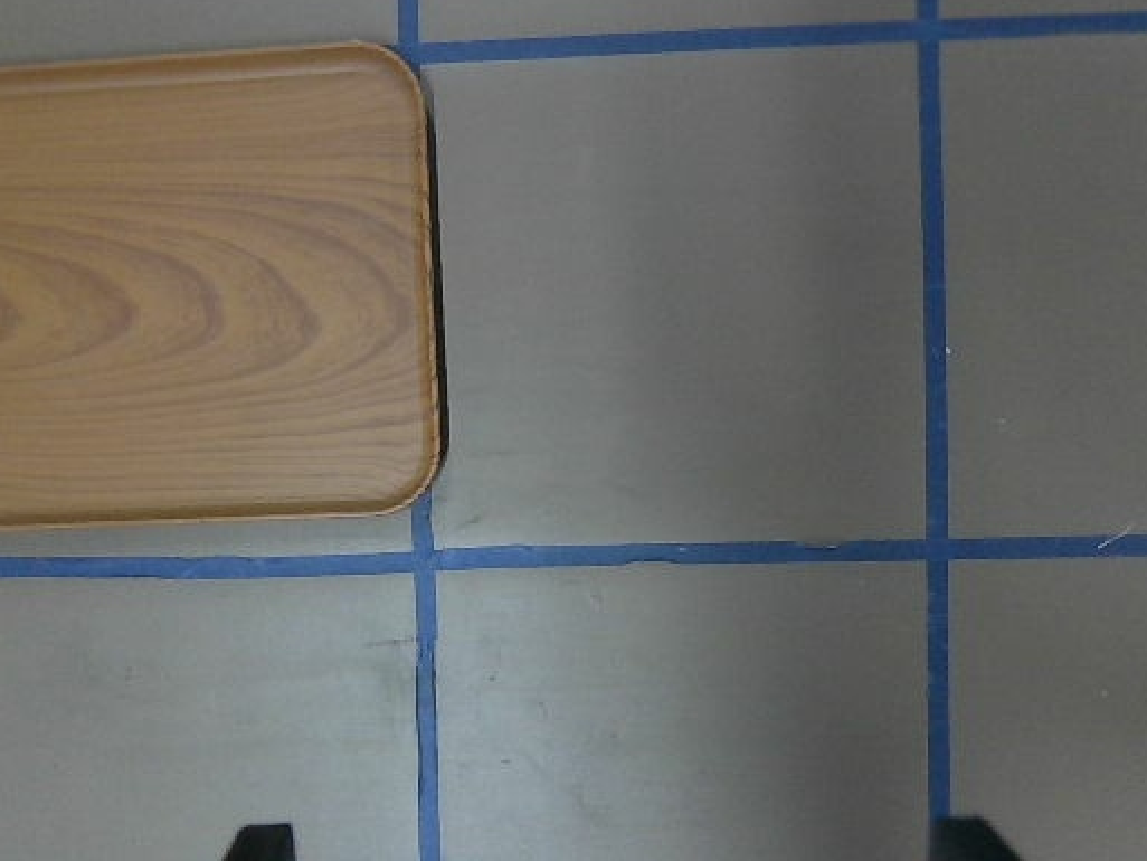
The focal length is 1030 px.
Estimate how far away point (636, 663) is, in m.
0.492
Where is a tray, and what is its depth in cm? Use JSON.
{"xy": [119, 289], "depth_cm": 49.8}
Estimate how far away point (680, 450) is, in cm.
48.8
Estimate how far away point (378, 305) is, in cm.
49.0
